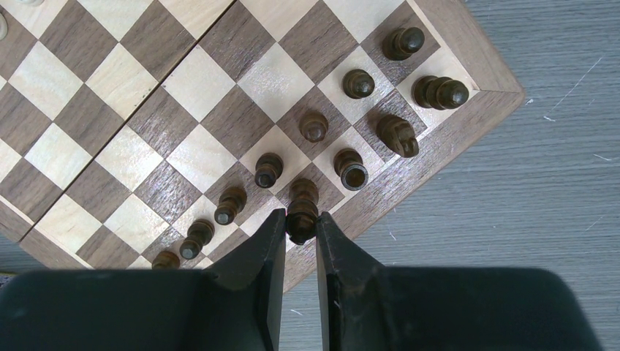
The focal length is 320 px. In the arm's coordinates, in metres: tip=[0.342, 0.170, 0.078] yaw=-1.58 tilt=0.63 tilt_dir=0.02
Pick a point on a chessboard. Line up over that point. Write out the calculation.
Chessboard: pixel (158, 89)
Where the gripper would land: (299, 217)
Gap right in the image ≈ -0.078 m
Gap up in the image ≈ 0.059 m
Image right, in the arm's axes = (cos(yaw), sin(yaw)) = (cos(-1.58), sin(-1.58)) = (-0.009, -1.000)
Image up, in the arm's axes = (-sin(yaw), cos(yaw)) = (1.000, -0.009)
Move = gap right · image right + gap up · image up = -0.078 · (-0.009, -1.000) + 0.059 · (1.000, -0.009) = (0.060, 0.077) m
Target = tip + move = (0.342, 0.170) + (0.060, 0.077) = (0.402, 0.247) m
Length of the move = √(0.060² + 0.077²) = 0.098 m
Lined up to begin with (within 0.02 m)? 0.098 ≥ 0.02, so no
